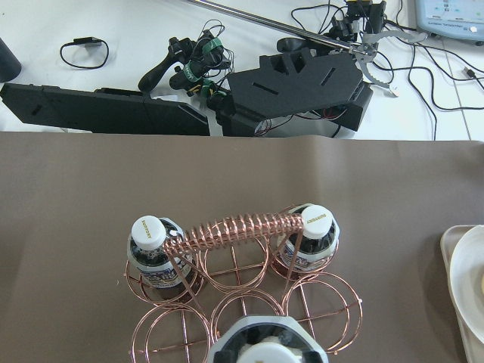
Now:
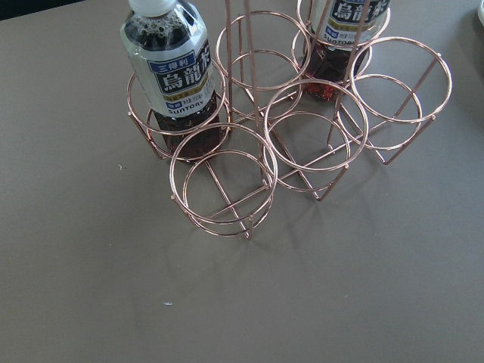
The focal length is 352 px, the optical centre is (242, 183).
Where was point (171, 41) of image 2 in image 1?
[154, 262]
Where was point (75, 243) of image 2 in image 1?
[65, 334]
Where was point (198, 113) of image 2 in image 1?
[171, 288]
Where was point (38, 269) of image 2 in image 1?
[32, 345]
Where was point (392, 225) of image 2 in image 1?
out of view
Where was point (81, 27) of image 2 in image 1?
[130, 157]
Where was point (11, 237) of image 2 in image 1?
[23, 312]
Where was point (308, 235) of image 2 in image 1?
out of view
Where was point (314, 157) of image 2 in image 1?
hidden
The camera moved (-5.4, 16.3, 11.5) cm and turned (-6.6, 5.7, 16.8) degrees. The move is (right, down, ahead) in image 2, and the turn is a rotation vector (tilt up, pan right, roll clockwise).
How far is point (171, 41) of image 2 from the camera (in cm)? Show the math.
Match in image 1: (154, 262)
Lens distortion: small
Without the rotation = (154, 262) rotated by (6.6, -5.7, -16.8) degrees = (140, 249)
Parallax in y = 249 - 41 = 208 px
Pixels from centre = 249 - 183 = 66 px
Depth = (focal length * move down - pixels from centre * move ahead) / parallax = (352 * 16.3 - 66 * 11.5) / 208 = (5737.6 - 759) / 208 = 4978.6 / 208 = 23.9 cm
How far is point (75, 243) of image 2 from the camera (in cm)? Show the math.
Match in image 1: (65, 334)
Lens distortion: small
Without the rotation = (65, 334) rotated by (6.6, -5.7, -16.8) degrees = (76, 343)
Parallax in y = 343 - 243 = 100 px
Pixels from centre = 343 - 183 = 160 px
Depth = (focal length * move down - pixels from centre * move ahead) / parallax = (352 * 16.3 - 160 * 11.5) / 100 = (5737.6 - 1840) / 100 = 3897.6 / 100 = 39.0 cm
